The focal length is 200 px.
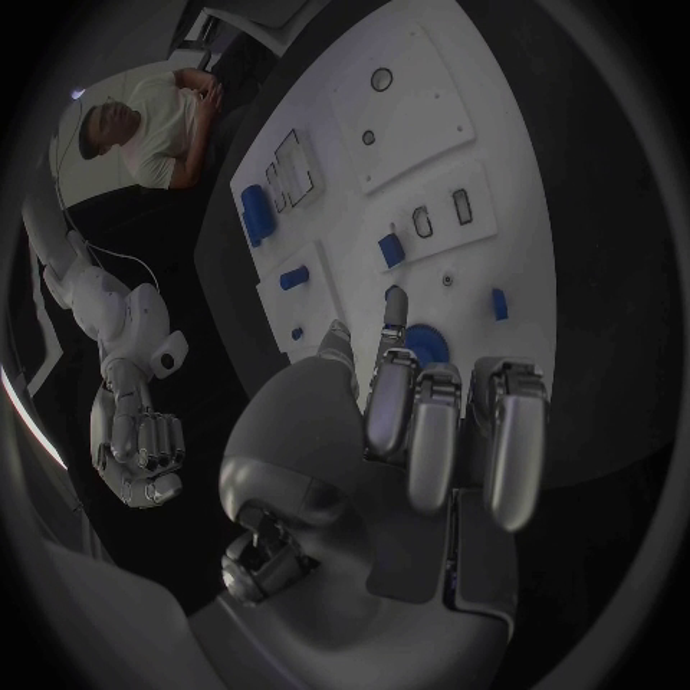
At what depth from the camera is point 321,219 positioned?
0.657 feet

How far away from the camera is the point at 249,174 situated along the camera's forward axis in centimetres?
22.7

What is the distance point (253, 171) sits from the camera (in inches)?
8.69

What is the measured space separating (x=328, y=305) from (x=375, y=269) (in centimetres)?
6.9

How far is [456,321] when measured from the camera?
0.17m

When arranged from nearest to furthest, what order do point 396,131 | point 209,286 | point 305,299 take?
point 396,131 → point 305,299 → point 209,286

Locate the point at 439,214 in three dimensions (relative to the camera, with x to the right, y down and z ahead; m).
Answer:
(0.074, -0.085, 0.135)

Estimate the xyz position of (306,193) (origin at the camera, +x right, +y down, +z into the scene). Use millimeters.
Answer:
(-42, -125, 175)

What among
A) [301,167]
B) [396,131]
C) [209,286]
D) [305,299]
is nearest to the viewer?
[396,131]

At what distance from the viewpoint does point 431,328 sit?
18.0 cm

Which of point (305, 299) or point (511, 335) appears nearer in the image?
point (511, 335)

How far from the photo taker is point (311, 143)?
16.8cm

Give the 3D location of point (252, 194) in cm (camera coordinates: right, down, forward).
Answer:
(-12.3, -15.5, 20.4)

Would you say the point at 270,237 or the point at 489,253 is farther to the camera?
the point at 270,237

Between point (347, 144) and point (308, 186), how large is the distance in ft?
0.17

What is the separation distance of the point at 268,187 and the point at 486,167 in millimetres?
250

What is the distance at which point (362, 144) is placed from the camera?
0.14m

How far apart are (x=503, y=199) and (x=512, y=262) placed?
0.04 meters

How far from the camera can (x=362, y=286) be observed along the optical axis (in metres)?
0.21

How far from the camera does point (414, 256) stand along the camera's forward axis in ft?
0.53

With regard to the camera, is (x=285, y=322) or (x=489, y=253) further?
(x=285, y=322)

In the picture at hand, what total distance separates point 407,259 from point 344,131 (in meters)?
0.12

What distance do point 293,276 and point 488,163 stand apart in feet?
0.67
